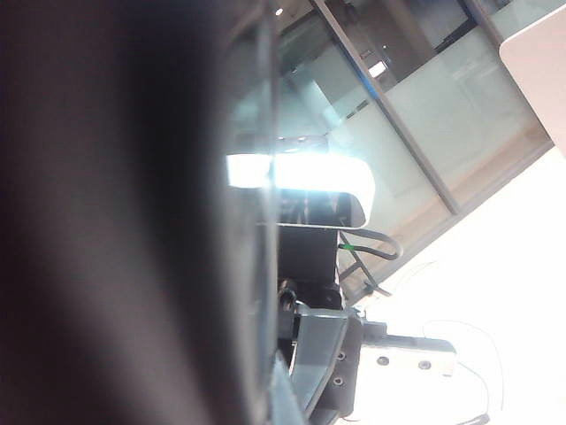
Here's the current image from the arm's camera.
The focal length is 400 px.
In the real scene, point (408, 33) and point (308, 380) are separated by 2.79 m, point to point.
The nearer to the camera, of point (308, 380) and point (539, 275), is point (308, 380).
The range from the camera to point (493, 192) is 2.75 m.
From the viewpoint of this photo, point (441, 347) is 0.20 m away.
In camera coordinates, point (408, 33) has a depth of 2.57 m.
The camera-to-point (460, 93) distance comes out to 2.67 m.
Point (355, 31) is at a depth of 2.52 m.
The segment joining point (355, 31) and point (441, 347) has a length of 2.62 m.
